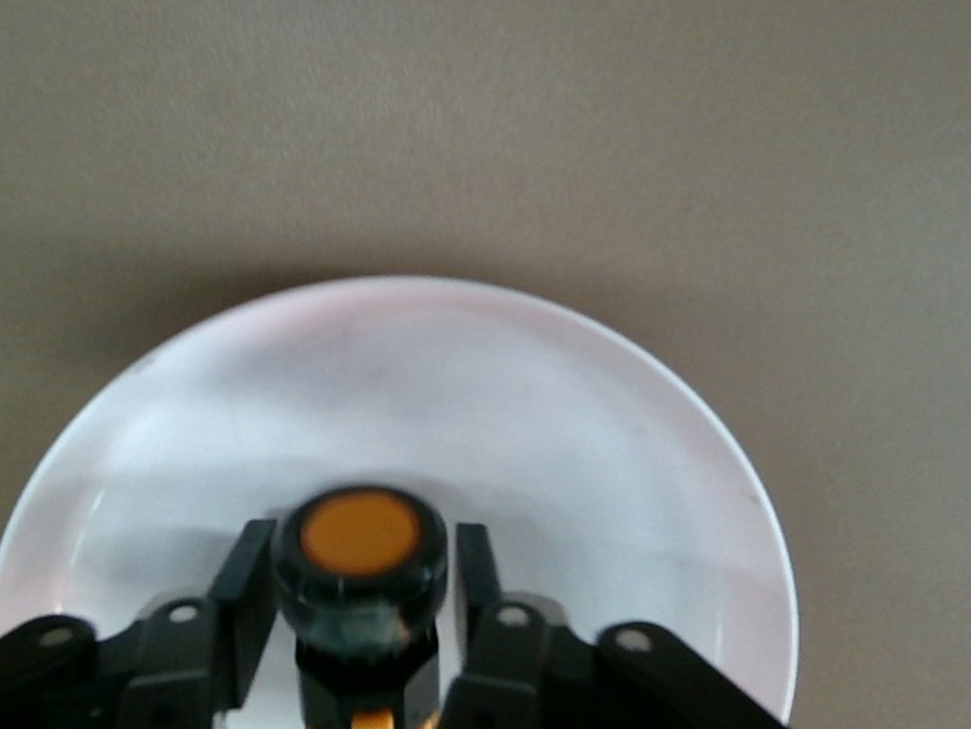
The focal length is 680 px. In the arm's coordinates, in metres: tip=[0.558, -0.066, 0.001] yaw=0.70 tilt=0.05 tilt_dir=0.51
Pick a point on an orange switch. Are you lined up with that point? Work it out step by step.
Orange switch: pixel (360, 535)
Where the gripper would land: (369, 563)
Error right in the picture: about -0.001 m
Error up in the picture: about 0.017 m
Picture right, in the arm's axes = (cos(yaw), sin(yaw)) = (cos(0.70), sin(0.70)) = (0.765, 0.644)
Picture up, in the arm's axes = (-sin(yaw), cos(yaw)) = (-0.644, 0.765)
Move = error right * picture right + error up * picture up = -0.001 * (0.765, 0.644) + 0.017 * (-0.644, 0.765) = (-0.012, 0.012) m
Target = tip + move = (0.558, -0.066) + (-0.012, 0.012) = (0.546, -0.054) m
Distance to move = sqrt((-0.012)^2 + 0.012^2) = 0.017 m
Lined up (within 0.02 m)? 0.017 < 0.02, so yes
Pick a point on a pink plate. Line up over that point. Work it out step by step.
Pink plate: pixel (551, 402)
Where the gripper would land: (369, 563)
Error right in the picture: about 0.043 m
Error up in the picture: about 0.040 m
Picture right, in the arm's axes = (cos(yaw), sin(yaw)) = (cos(0.70), sin(0.70)) = (0.765, 0.644)
Picture up, in the arm's axes = (-sin(yaw), cos(yaw)) = (-0.644, 0.765)
Move = error right * picture right + error up * picture up = 0.043 * (0.765, 0.644) + 0.040 * (-0.644, 0.765) = (0.007, 0.058) m
Target = tip + move = (0.558, -0.066) + (0.007, 0.058) = (0.565, -0.008) m
Distance to move = sqrt(0.007^2 + 0.058^2) = 0.058 m
Lined up before moving (within 0.02 m)? 0.058 >= 0.02, so no
